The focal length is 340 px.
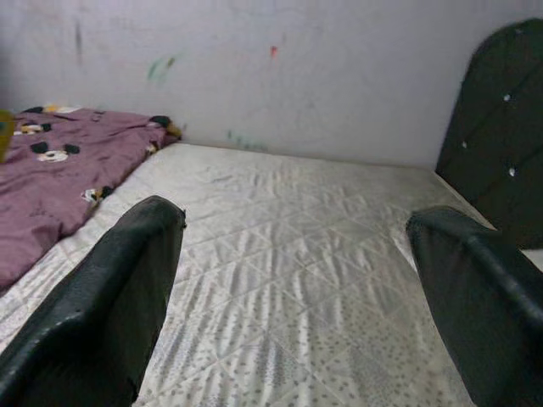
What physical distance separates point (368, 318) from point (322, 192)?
535 millimetres

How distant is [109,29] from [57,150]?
0.503 meters

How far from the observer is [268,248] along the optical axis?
80.0 centimetres

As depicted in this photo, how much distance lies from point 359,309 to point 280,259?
19.9 centimetres

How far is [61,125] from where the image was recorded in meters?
1.267

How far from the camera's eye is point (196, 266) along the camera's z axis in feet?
2.344

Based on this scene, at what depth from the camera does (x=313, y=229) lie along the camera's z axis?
2.940 feet

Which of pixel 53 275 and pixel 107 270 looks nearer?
pixel 107 270

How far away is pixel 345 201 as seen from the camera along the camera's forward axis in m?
1.067

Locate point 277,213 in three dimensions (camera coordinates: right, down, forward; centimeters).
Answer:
(1.8, 3.8, 95.2)

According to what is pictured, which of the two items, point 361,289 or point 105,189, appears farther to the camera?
point 105,189

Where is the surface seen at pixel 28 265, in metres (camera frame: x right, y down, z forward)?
(-0.465, 0.127, 0.660)

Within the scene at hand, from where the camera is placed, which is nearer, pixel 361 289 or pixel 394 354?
pixel 394 354

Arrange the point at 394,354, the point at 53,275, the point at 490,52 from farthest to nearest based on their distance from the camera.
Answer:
the point at 490,52
the point at 53,275
the point at 394,354

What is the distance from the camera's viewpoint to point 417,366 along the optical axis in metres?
0.549

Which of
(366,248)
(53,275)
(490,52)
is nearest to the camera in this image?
(53,275)

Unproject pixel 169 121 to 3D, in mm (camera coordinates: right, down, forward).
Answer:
(-394, -300, 1331)

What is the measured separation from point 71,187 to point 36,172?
0.500 ft

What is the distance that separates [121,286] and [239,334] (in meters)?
0.546

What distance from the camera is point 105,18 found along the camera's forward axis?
1257mm

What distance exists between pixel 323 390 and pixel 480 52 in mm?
1203

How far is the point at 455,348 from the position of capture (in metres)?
0.082

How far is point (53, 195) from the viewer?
0.876m
